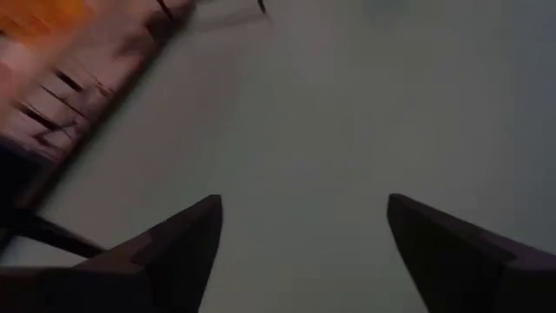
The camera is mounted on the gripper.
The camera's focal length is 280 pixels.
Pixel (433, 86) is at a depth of 0.209 m.
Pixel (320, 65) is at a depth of 0.272 m.
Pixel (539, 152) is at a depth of 0.158 m.
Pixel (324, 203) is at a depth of 0.196 m.
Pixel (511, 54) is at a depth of 0.197 m.
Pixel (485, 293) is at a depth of 0.062 m.
